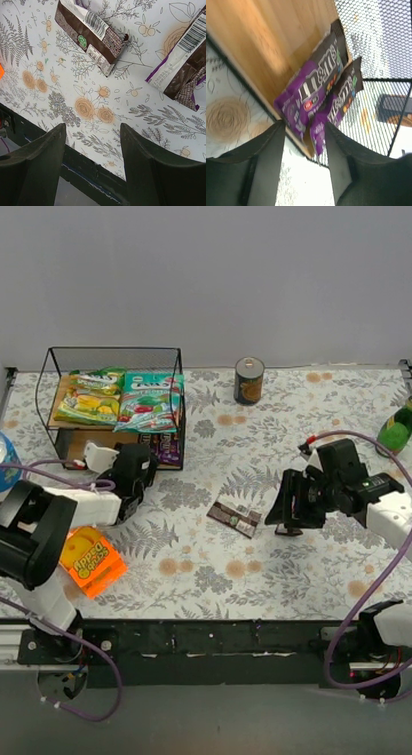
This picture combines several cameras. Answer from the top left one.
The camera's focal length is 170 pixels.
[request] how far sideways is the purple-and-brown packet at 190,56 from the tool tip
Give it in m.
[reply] My estimate is 0.087 m to the right.
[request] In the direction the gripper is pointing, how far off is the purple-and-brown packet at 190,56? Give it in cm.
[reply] Roughly 4.8 cm.
